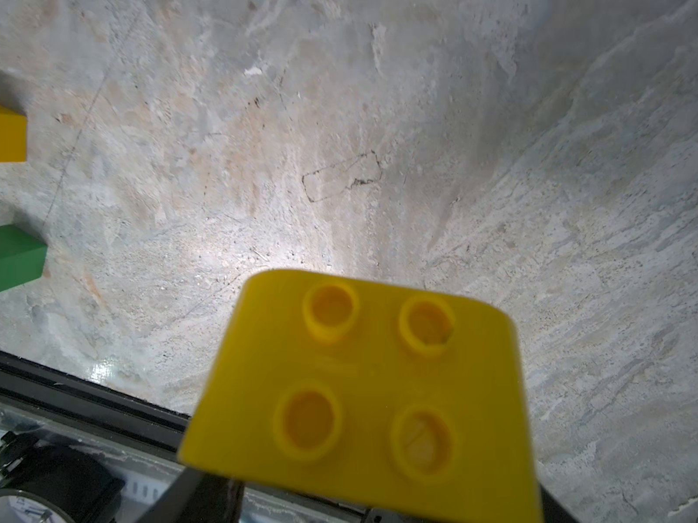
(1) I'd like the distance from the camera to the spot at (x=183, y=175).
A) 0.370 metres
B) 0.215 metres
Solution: B
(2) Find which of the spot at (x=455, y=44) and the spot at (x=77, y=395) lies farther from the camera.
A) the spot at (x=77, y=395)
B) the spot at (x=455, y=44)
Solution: A
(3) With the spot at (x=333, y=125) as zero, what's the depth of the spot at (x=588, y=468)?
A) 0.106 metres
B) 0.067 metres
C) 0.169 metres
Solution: B
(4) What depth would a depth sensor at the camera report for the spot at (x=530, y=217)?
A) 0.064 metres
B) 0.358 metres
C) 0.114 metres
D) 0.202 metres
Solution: D
